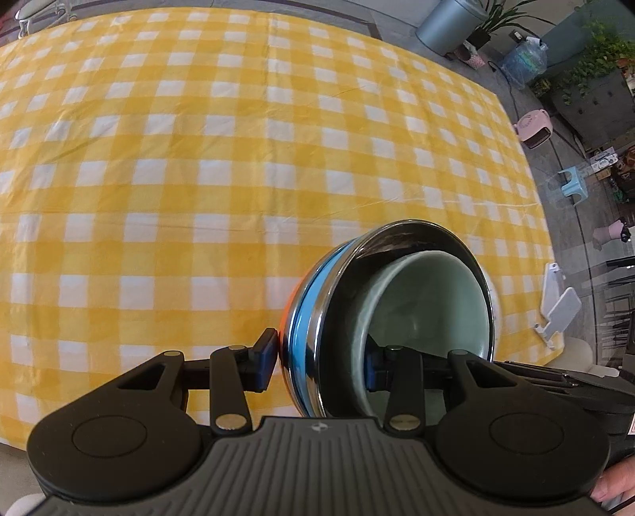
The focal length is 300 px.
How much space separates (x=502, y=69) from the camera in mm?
1607

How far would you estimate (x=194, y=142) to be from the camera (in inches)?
10.09

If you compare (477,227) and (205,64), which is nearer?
(205,64)

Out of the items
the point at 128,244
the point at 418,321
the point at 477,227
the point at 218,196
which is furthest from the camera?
the point at 477,227

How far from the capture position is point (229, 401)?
0.069 m

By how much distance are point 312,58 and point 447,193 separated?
26.4cm

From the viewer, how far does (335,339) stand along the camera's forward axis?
0.399 ft

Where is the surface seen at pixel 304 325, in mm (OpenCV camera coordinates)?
(-6, 25, 124)

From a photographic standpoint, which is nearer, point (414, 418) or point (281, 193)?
point (414, 418)

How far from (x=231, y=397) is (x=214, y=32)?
440mm

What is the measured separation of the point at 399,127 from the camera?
0.359m

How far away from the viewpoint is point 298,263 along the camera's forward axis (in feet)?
0.875

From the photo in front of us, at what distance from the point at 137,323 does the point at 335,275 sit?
18.1 cm

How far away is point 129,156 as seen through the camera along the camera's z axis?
0.230m

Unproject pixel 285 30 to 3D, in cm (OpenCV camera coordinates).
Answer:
(-4.9, -35.2, 33.9)

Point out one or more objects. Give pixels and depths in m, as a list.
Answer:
- steel bowl [314, 330]: 0.118 m
- white folding stand [558, 306]: 0.360 m
- pale green bowl [433, 302]: 0.165 m
- pink heater [534, 129]: 1.218 m
- yellow checked tablecloth [199, 159]: 0.255 m

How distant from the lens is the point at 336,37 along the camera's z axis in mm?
372

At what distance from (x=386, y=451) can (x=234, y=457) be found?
30 mm
